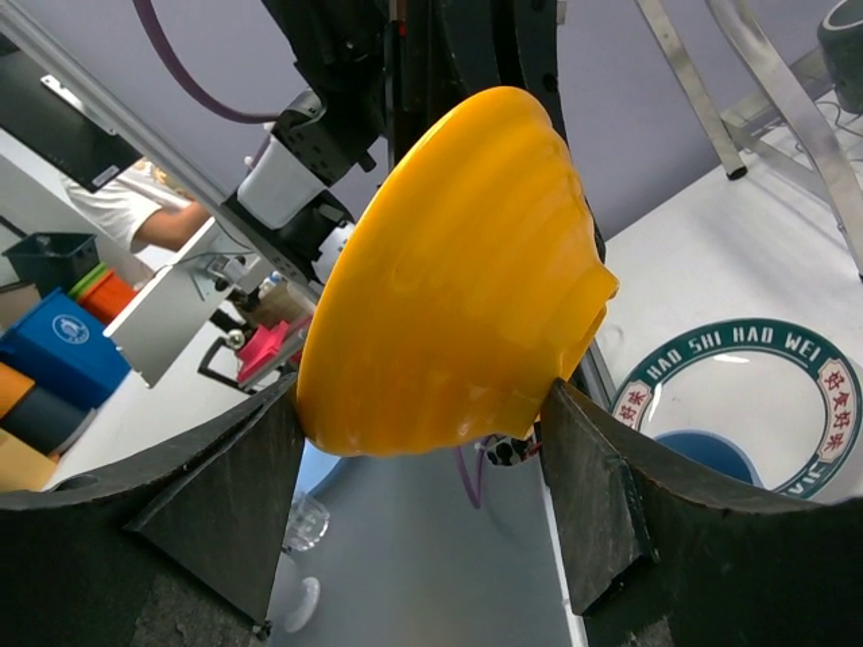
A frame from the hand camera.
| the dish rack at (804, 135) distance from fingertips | 15.4 in. |
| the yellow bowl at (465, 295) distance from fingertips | 1.6 in. |
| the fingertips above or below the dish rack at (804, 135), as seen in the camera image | Below. |
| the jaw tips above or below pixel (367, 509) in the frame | Above. |
